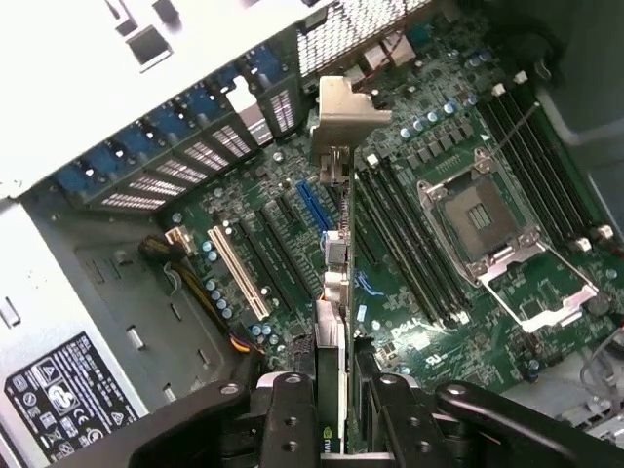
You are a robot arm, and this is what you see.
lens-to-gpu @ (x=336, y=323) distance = 14.5 cm
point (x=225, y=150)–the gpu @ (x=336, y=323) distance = 17.8 cm
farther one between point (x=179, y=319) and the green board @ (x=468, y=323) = the green board @ (x=468, y=323)
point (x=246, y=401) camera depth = 9.8 cm
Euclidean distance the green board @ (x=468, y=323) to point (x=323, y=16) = 26.3 cm
